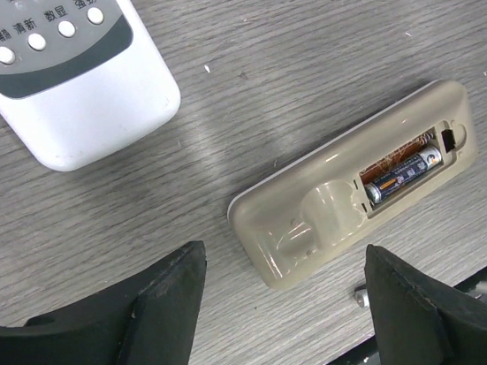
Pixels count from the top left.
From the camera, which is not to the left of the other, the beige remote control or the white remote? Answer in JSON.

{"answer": "the beige remote control"}

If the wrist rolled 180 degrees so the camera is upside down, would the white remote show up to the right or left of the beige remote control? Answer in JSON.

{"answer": "right"}

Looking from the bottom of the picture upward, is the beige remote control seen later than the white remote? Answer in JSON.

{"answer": "no"}

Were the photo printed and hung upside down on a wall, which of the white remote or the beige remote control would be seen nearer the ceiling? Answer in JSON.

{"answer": "the beige remote control"}

